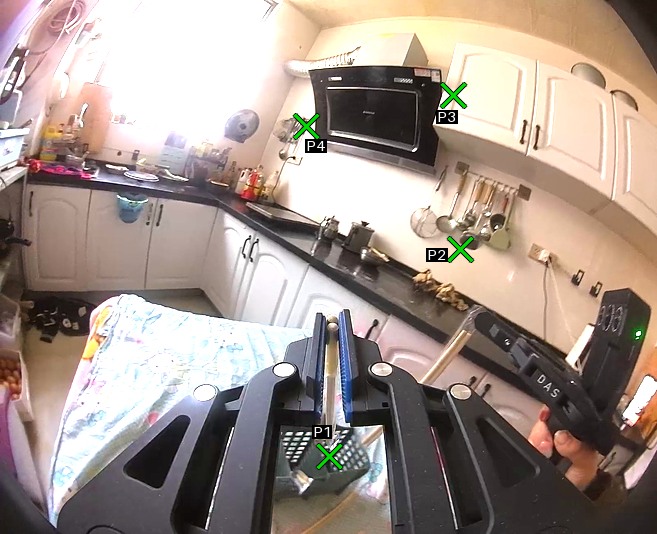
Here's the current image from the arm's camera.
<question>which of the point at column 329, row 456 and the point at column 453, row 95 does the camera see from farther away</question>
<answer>the point at column 453, row 95</answer>
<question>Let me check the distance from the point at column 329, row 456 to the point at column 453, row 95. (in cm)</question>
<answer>136.0cm</answer>
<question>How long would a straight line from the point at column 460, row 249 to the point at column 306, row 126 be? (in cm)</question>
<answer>148.2cm</answer>
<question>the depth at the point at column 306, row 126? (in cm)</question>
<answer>182.6cm</answer>
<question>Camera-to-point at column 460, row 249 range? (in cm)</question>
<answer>118.0cm</answer>
